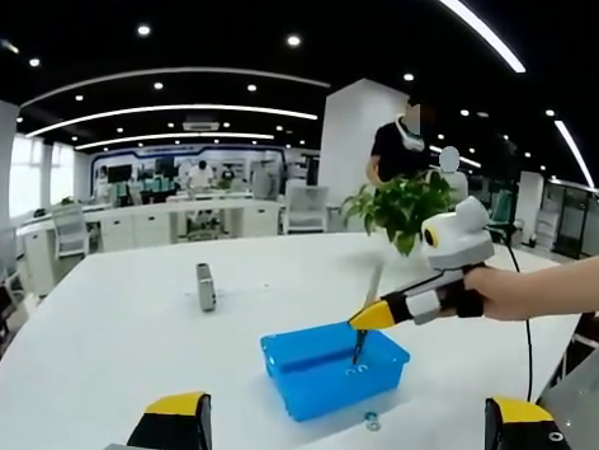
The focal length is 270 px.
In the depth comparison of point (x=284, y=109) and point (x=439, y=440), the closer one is point (x=439, y=440).
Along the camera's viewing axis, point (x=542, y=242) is 3.87 m out.
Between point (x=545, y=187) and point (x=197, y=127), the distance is 7.47 m.
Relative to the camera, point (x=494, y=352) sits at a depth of 0.34 m.
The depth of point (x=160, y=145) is 5.21 m.
